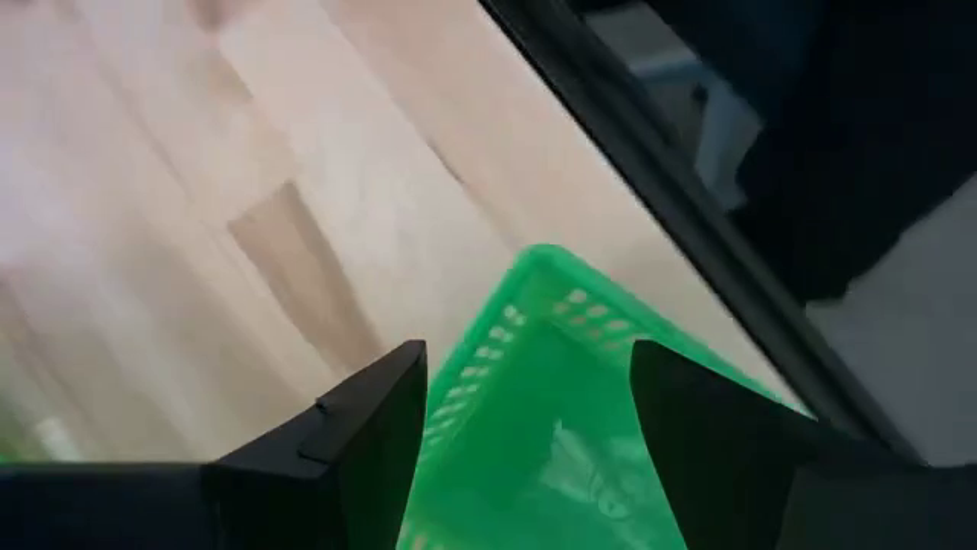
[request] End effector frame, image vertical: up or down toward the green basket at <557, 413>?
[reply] down
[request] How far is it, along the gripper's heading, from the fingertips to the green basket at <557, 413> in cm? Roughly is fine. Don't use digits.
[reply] six centimetres
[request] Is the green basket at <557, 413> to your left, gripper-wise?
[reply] no
